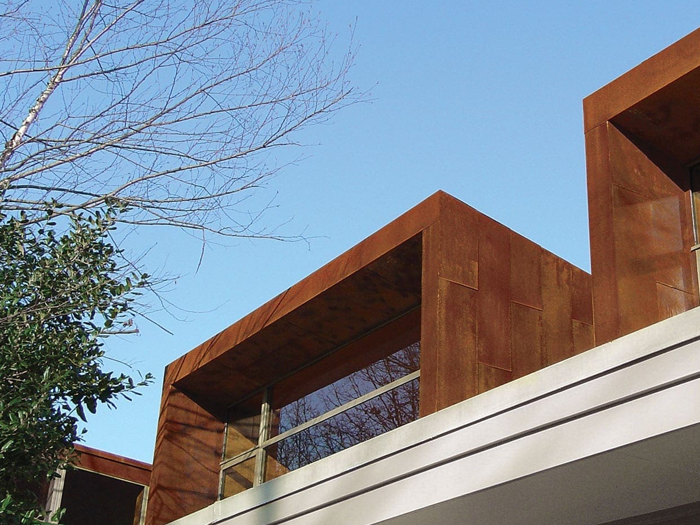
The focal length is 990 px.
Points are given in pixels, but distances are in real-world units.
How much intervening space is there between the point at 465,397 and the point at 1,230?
3781 mm

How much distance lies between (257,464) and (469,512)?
489 centimetres

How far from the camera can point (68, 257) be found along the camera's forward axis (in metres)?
7.85

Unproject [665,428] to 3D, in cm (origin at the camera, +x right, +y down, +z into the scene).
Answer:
(117, 62, 362)

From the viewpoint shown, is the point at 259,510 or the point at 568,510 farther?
the point at 259,510

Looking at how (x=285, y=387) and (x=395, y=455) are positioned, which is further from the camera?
(x=285, y=387)

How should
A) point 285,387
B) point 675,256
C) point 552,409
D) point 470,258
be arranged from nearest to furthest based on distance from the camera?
point 552,409 → point 675,256 → point 470,258 → point 285,387

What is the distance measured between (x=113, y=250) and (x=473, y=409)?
436 cm

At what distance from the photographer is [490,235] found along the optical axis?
757cm

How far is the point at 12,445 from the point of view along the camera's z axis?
7246mm

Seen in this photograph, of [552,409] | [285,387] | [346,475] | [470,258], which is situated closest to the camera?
[552,409]

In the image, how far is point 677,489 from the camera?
4334 mm

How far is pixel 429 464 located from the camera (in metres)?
4.63

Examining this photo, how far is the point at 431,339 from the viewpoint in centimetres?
684

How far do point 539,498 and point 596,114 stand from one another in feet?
9.81

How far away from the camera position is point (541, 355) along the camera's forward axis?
760 centimetres

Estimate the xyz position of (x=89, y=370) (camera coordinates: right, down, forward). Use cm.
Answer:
(-202, 84, 787)

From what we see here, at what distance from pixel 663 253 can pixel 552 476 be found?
8.15 feet

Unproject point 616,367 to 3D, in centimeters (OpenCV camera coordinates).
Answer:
(105, 41, 383)

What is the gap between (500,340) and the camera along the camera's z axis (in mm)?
7228

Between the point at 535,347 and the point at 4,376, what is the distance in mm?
3956

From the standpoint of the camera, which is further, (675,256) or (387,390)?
(387,390)

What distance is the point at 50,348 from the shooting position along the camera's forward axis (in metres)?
7.61
